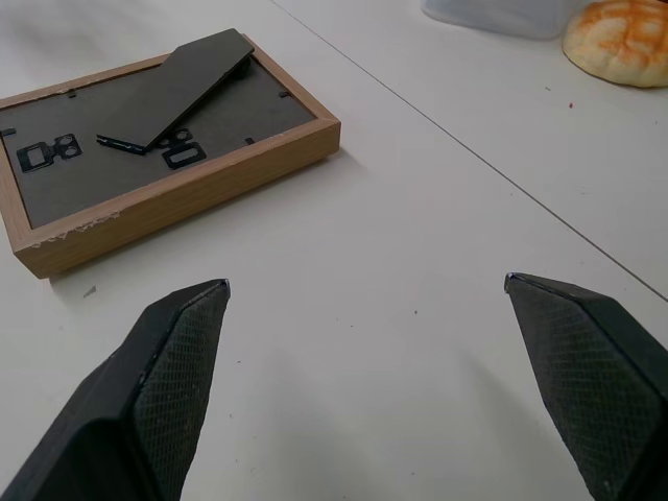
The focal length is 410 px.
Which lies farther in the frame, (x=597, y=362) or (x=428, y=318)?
(x=428, y=318)

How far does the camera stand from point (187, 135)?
223mm

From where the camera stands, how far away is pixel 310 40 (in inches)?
13.22

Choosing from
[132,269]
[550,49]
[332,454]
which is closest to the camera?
[332,454]

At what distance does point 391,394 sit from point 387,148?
0.15 meters

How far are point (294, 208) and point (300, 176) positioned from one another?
0.081 ft

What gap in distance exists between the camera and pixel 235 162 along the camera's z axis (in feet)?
0.68

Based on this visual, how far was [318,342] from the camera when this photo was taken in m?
0.17

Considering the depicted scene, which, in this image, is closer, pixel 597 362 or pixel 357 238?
pixel 597 362

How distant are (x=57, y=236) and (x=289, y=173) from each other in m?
0.12

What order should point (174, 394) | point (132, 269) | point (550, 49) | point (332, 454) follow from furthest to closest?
point (550, 49)
point (132, 269)
point (332, 454)
point (174, 394)

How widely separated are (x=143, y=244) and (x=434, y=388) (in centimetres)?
15.2

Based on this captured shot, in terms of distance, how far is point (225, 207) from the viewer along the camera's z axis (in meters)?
0.22

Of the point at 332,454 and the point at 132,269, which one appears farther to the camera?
the point at 132,269

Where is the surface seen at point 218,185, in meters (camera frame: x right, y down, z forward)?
(-0.056, -0.033, 0.210)

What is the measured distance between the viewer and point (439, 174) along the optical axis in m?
0.24

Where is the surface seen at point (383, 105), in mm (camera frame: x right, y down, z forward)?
(38, -100, 286)

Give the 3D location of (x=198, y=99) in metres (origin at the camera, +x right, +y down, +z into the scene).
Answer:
(-0.074, -0.086, 0.234)

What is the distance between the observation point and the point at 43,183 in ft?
0.65

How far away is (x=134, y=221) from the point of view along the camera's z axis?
0.639 ft

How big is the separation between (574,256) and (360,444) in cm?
14.7

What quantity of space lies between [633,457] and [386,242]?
0.504 ft

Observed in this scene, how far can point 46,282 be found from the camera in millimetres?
190
